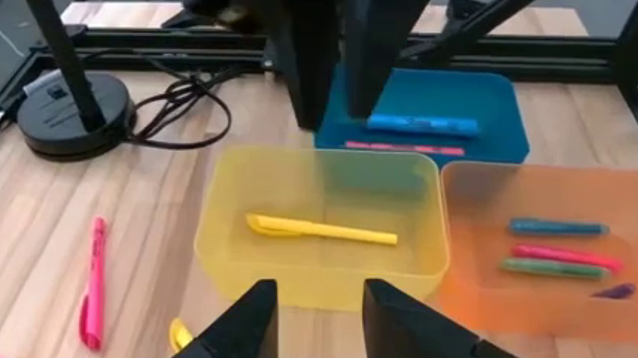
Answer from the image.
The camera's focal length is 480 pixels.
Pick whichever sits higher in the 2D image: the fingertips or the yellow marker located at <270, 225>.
the yellow marker located at <270, 225>

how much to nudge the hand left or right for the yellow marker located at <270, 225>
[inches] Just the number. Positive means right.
-0.8

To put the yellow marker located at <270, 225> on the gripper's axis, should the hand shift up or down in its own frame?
down

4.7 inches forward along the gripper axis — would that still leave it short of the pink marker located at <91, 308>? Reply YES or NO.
YES

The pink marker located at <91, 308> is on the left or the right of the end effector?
left

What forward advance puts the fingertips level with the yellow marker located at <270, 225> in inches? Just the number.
12.5

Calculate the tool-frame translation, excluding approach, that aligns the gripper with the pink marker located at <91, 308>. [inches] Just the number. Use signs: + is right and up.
[-6.5, -5.7]

